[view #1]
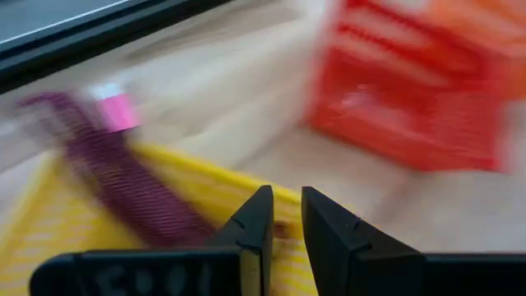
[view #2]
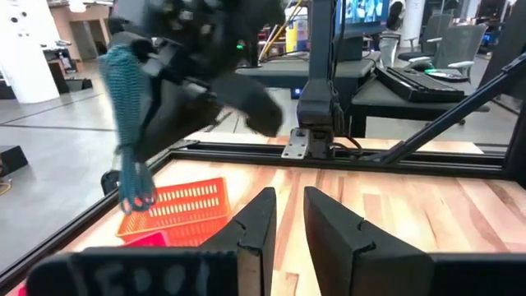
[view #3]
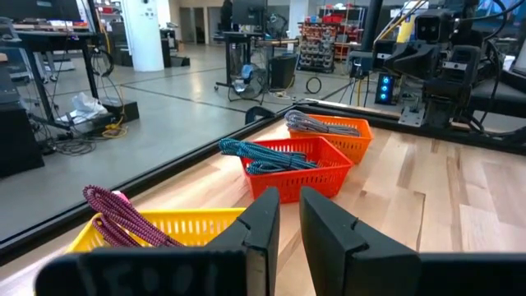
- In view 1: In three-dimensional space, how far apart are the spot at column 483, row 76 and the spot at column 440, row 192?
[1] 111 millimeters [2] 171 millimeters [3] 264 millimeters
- [1]
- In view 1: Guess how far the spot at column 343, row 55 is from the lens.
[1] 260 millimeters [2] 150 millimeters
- [1]
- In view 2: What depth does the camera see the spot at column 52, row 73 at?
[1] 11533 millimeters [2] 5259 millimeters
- [2]
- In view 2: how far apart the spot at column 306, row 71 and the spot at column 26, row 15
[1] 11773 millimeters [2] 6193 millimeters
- [2]
